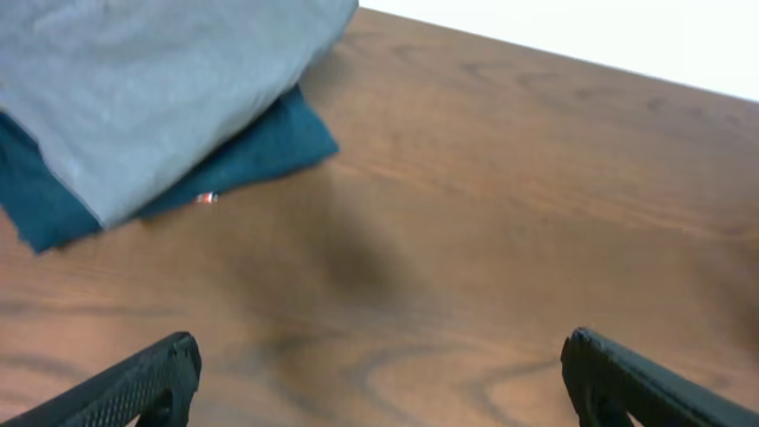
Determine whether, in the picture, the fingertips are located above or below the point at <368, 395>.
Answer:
above
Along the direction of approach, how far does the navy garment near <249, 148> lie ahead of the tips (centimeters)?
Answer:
28.9 centimeters
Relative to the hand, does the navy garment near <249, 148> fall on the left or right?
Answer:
left
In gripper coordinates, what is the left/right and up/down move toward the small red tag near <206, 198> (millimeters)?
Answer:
left: 175 millimeters; down: 82 millimeters
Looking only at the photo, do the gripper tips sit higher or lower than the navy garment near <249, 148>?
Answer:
lower
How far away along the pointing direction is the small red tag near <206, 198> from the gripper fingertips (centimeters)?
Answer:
28.0 centimeters
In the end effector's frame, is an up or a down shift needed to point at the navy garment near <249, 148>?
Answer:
down
